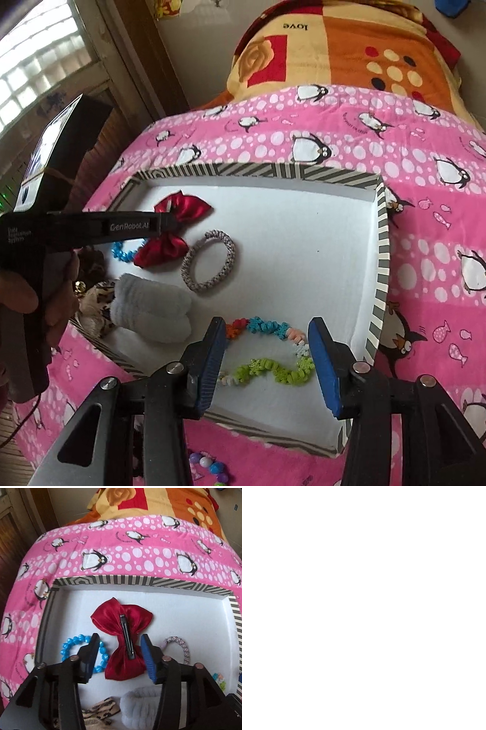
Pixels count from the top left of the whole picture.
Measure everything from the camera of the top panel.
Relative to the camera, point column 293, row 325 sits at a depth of 15.2 centimeters.
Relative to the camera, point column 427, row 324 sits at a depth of 12.1 centimeters.
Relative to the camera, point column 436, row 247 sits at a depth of 15.0 centimeters.
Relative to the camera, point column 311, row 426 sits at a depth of 10.8 centimeters.
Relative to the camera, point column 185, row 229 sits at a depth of 23.7 centimeters.
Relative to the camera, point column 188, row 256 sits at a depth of 21.0 centimeters.
